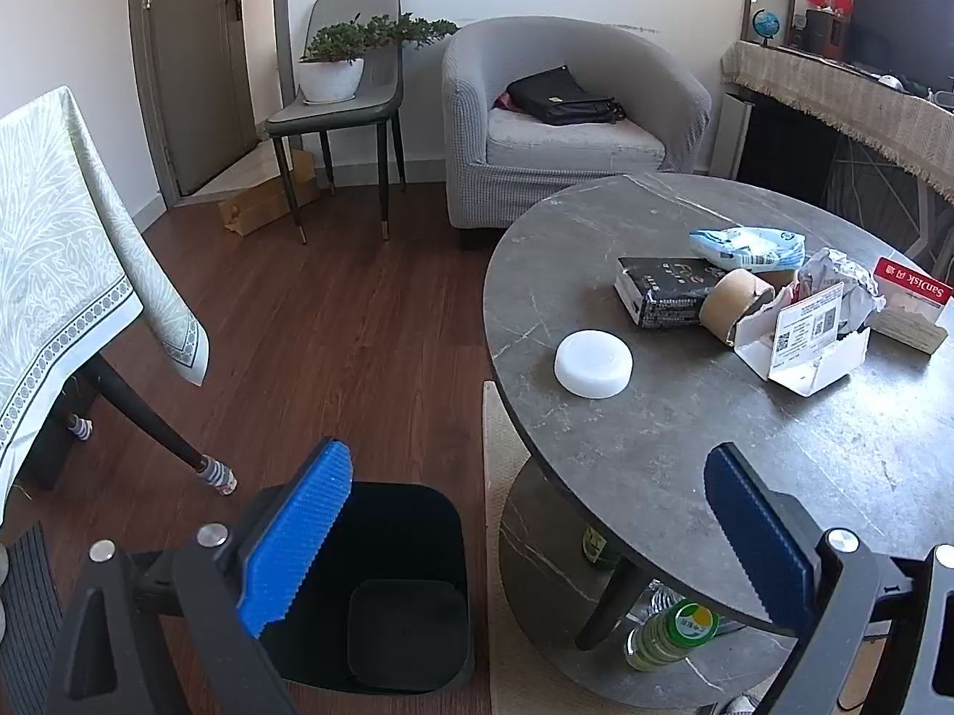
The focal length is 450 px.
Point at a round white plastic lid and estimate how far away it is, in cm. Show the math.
Position in the image: (594, 362)
Edges: (555, 364), (632, 364)
Size in pixels = 632 - 555 = 77 px
True size ≈ 4.0 cm
Distance = focal length * true size / size in pixels = 450 * 4.0 / 77 = 23.4 cm
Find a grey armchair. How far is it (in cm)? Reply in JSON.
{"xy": [505, 159], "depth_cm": 107.6}
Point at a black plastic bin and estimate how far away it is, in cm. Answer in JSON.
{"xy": [381, 617], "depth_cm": 52.2}
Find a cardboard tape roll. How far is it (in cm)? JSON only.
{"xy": [739, 293], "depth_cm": 22.3}
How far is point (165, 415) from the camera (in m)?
0.769
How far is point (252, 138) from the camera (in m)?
2.250
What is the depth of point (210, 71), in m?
1.701
